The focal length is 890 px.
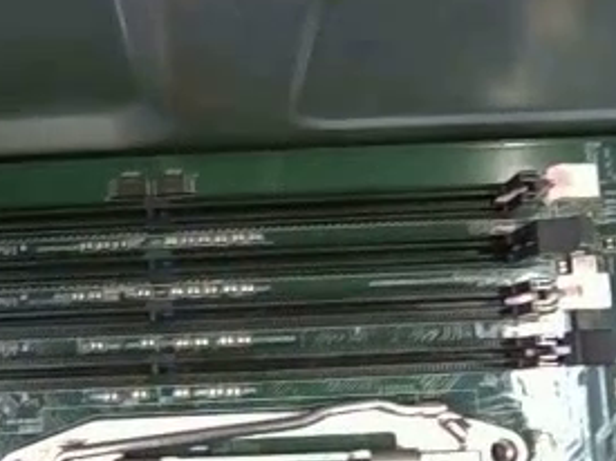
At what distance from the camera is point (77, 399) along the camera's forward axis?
170 millimetres

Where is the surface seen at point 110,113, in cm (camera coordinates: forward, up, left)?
(16.6, 2.2, 3.7)

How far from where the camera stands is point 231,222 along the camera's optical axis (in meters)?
0.178

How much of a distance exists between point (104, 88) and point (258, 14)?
38 mm

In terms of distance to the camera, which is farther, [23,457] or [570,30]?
[23,457]

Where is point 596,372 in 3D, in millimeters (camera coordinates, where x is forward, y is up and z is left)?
(181, -28, -56)

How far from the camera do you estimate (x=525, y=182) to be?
6.91 inches

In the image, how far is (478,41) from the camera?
0.143 m

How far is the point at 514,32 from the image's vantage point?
140 mm

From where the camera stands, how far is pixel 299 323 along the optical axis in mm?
175

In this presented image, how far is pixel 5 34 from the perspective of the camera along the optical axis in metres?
0.128

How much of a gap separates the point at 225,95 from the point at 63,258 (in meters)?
0.047

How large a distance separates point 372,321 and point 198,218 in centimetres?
4.0

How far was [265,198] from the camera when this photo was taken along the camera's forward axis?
179 millimetres

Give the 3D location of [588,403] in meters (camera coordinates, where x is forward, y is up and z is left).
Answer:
(0.180, -0.034, -0.054)

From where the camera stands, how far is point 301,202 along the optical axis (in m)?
0.179

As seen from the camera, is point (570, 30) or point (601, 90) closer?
point (570, 30)

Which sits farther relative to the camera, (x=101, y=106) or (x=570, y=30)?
(x=101, y=106)

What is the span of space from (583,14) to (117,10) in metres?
0.068

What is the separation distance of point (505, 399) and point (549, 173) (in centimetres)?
4.5
